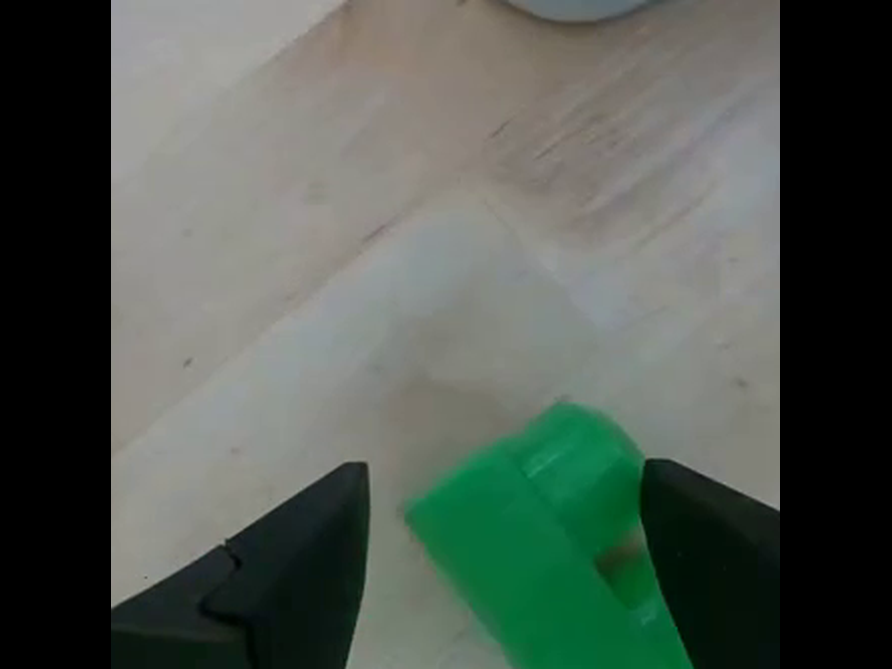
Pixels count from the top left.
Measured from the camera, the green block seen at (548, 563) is 11 centimeters away.
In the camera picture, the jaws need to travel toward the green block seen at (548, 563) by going down.
